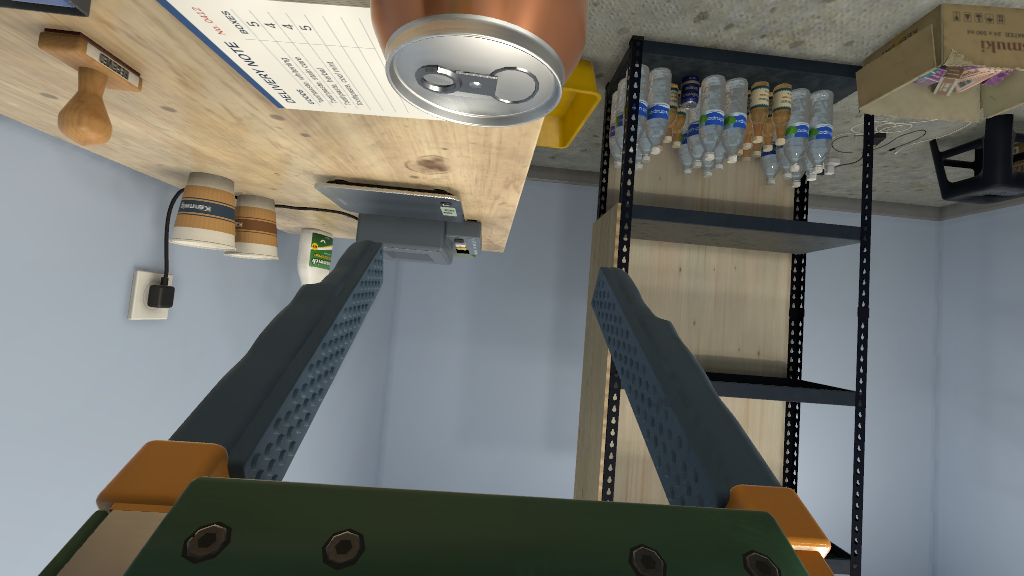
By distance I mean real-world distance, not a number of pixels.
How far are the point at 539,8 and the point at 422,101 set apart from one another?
0.184 feet

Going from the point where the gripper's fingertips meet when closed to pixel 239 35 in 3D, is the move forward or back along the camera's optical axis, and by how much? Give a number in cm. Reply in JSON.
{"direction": "forward", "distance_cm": 13.4}

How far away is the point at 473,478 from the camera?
2855 millimetres

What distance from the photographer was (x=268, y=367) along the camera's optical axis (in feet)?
0.301

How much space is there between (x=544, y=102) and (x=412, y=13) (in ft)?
0.169

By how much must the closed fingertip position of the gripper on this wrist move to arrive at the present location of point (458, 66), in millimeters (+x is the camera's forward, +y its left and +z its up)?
(-37, 8, 61)

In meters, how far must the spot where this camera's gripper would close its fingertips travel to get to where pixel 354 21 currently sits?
0.216

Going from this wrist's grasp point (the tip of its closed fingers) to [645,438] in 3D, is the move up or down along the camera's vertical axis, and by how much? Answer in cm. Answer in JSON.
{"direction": "down", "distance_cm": 4.3}

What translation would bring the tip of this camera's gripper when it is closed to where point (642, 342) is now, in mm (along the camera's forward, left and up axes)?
(-46, -44, -20)

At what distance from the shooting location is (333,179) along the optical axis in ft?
2.189

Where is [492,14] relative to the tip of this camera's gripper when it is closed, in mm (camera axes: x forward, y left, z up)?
(-57, -3, 64)

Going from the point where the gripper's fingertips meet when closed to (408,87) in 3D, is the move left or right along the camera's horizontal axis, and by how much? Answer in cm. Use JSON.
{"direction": "left", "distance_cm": 2.7}

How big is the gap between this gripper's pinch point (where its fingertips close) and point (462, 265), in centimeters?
278.8

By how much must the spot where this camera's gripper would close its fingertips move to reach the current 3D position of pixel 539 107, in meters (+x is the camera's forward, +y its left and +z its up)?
(-0.015, -0.017, 0.057)

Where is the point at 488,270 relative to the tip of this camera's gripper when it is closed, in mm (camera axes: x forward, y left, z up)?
(2774, 149, 112)

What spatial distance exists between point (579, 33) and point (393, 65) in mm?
56

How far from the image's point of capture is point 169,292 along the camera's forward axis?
77.9cm

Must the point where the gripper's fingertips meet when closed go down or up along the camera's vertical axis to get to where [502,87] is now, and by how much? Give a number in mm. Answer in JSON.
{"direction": "up", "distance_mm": 59}

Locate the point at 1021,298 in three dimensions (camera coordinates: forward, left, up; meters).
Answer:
(2.640, -3.058, -0.063)

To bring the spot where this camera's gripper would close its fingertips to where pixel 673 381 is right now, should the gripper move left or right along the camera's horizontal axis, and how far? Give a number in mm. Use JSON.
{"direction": "right", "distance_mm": 47}
